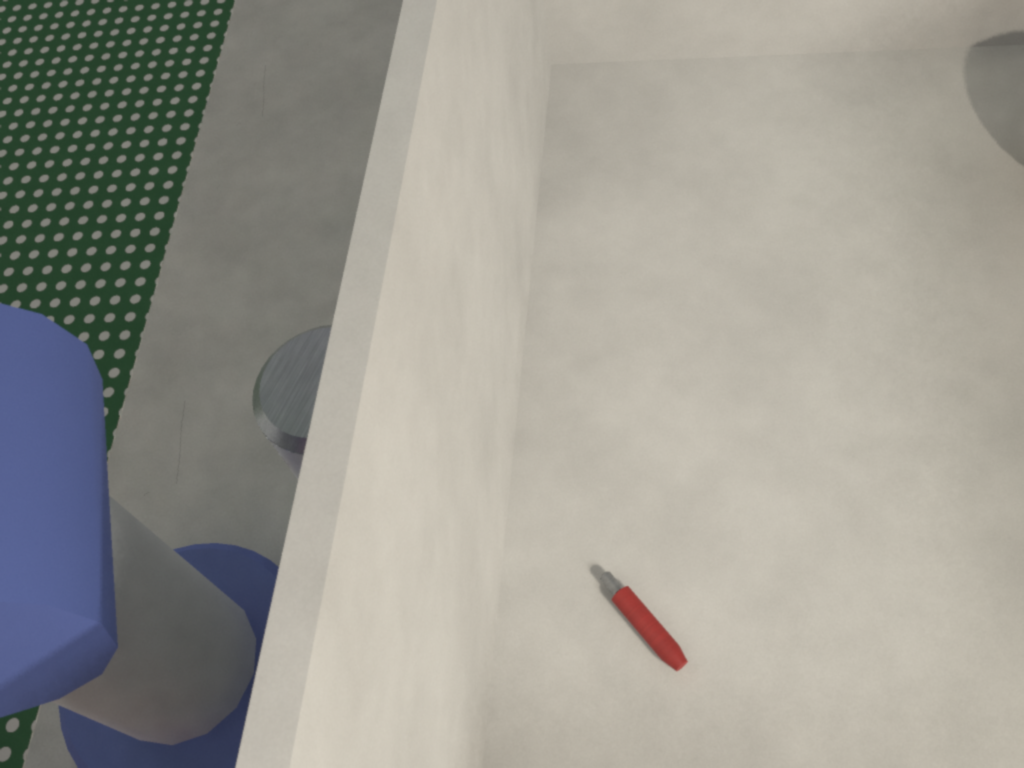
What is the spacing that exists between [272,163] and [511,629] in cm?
32.6

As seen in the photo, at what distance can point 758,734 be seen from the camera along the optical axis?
384mm

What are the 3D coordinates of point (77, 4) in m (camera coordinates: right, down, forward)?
(-1.015, -0.887, 2.270)

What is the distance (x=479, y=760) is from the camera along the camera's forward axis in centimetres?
38.5

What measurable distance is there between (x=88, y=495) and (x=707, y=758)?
254 millimetres

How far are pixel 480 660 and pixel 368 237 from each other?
198mm

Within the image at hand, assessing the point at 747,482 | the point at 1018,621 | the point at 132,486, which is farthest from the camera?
the point at 132,486

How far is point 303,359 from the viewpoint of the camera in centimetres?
34.4

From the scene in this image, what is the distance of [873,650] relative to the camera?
0.395 metres

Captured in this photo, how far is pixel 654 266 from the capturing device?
507mm

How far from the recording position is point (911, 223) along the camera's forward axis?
500 millimetres

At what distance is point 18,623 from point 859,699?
1.005ft

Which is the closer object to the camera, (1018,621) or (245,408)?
(1018,621)

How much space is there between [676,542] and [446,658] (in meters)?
0.143

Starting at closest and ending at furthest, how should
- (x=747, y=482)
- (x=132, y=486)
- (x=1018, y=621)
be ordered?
(x=1018, y=621)
(x=747, y=482)
(x=132, y=486)

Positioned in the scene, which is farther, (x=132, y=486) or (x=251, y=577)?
(x=132, y=486)

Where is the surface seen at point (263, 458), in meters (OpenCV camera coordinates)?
(-0.123, 0.037, 0.482)

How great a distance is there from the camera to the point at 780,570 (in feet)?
1.367

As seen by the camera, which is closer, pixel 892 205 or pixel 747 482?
pixel 747 482

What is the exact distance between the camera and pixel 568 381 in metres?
0.478

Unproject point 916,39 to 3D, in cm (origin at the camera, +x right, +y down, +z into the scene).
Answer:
(23.2, -19.7, 55.7)

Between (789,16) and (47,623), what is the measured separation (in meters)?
0.493

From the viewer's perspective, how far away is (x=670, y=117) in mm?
560
